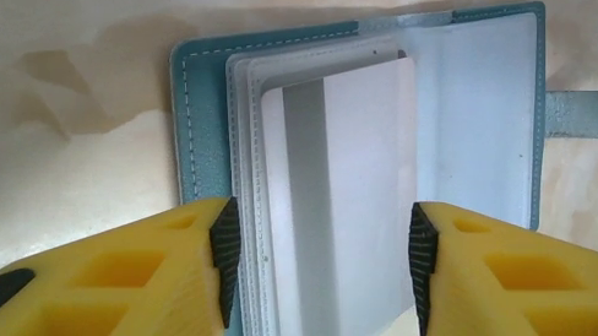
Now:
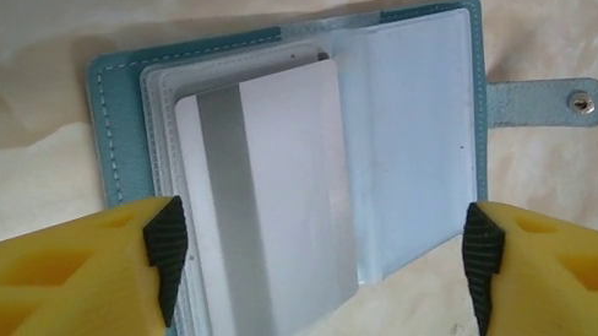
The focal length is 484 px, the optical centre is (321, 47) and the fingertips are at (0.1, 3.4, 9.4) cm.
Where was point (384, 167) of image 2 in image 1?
[449, 172]
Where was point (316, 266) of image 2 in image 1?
[381, 273]
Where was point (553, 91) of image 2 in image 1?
out of view
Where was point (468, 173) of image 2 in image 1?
[525, 183]
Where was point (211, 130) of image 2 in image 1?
[293, 125]
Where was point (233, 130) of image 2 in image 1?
[314, 127]
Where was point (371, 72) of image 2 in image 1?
[443, 74]
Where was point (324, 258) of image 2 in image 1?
[389, 265]
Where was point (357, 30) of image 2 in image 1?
[430, 28]
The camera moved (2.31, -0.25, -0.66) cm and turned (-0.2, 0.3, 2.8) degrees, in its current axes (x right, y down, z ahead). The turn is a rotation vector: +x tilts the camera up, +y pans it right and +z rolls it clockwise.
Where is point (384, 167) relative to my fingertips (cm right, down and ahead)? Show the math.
Match in image 1: (449, 172)
Lens distortion: small
Corrected for the turn = (449, 172) rotated by (0.2, -0.3, -2.8) degrees = (452, 164)
Disparity in x = 452 - 384 = 68 px
Pixels from centre = 452 - 321 = 131 px
Depth = (focal length × move right - pixels from centre × move ahead) / disparity = (484 × 2.31 - 131 × (-0.66)) / 68 = (1118.04 - (-86.46)) / 68 = 1204.5 / 68 = 17.7 cm
Right of the camera = (x - centre x) × depth / focal length = (384 - 321) × 17.7 / 484 = 2.3 cm
Down from the camera = (y - centre y) × depth / focal length = (167 - 47) × 17.7 / 484 = 4.4 cm
From the fingertips = (right, down, depth) - fingertips = (2.3, 4.4, 17.7) - (0.1, 3.4, 9.4) = (2.2, 1.0, 8.3) cm
Between the fingers? no
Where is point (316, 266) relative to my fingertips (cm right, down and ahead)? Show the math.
Match in image 1: (381, 273)
Lens distortion: small
Corrected for the turn = (381, 273) rotated by (0.2, -0.3, -2.8) degrees = (389, 268)
Disparity in x = 389 - 316 = 73 px
Pixels from centre = 389 - 321 = 68 px
Depth = (focal length × move right - pixels from centre × move ahead) / disparity = (484 × 2.31 - 68 × (-0.66)) / 73 = (1118.04 - (-44.88)) / 73 = 1162.92 / 73 = 15.9 cm
Right of the camera = (x - centre x) × depth / focal length = (316 - 321) × 15.9 / 484 = -0.2 cm
Down from the camera = (y - centre y) × depth / focal length = (266 - 47) × 15.9 / 484 = 7.2 cm
From the fingertips = (right, down, depth) - fingertips = (-0.2, 7.2, 15.9) - (0.1, 3.4, 9.4) = (-0.3, 3.8, 6.5) cm
Between the fingers? no
